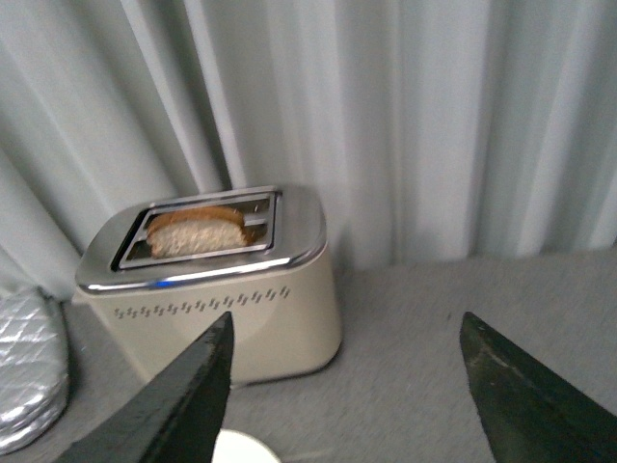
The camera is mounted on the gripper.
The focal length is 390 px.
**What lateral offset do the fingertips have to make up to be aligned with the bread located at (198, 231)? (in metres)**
0.111m left

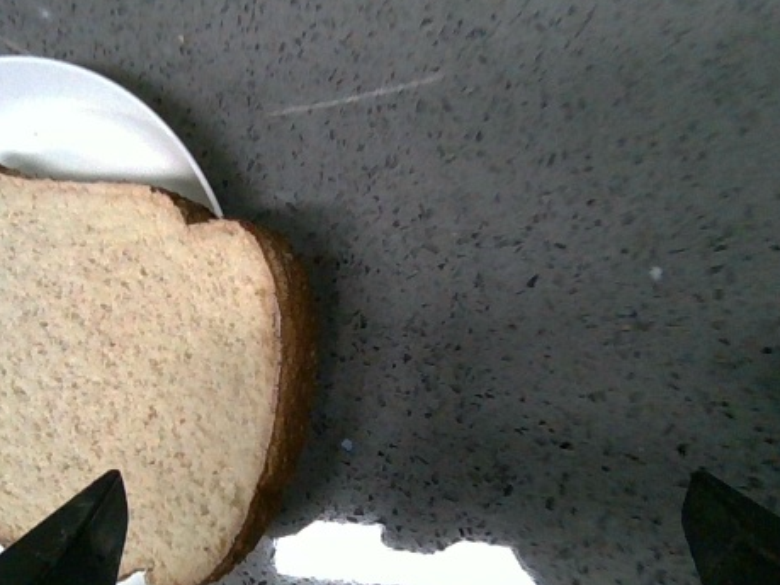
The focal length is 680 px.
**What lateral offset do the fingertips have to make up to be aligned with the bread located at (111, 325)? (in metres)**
0.067m left

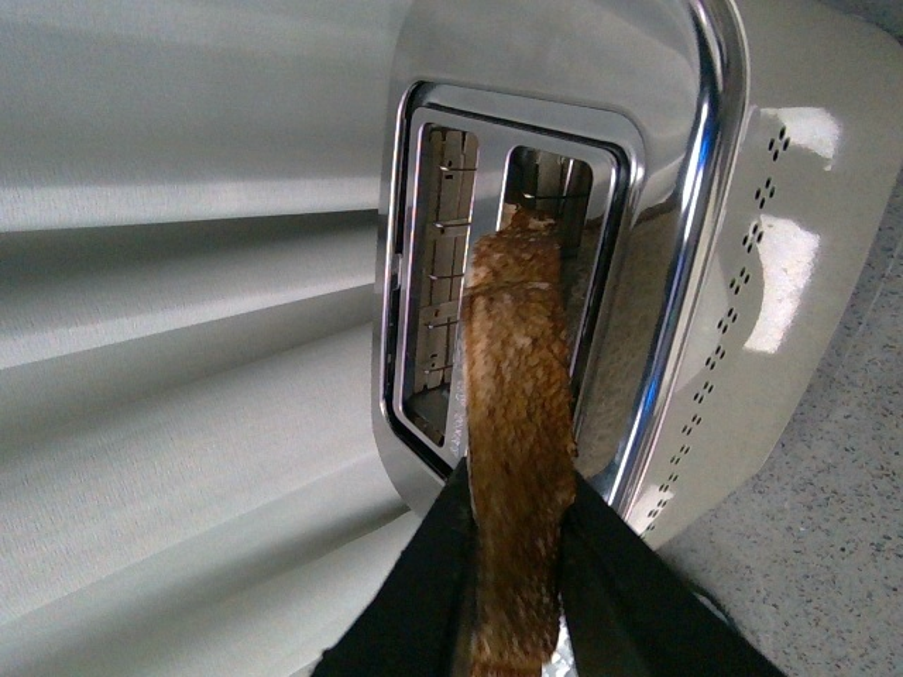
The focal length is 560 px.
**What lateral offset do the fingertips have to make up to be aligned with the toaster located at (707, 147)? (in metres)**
0.055m right

